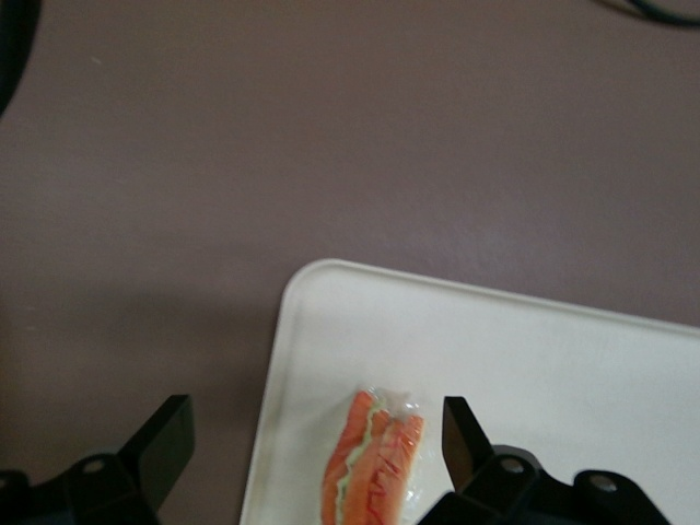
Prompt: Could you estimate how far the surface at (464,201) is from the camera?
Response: Depth: 11.9 inches.

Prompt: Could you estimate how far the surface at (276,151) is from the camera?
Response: Depth: 11.9 inches.

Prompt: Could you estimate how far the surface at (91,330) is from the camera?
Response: Depth: 11.7 inches.

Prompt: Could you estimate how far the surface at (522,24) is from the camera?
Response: Depth: 12.1 inches.

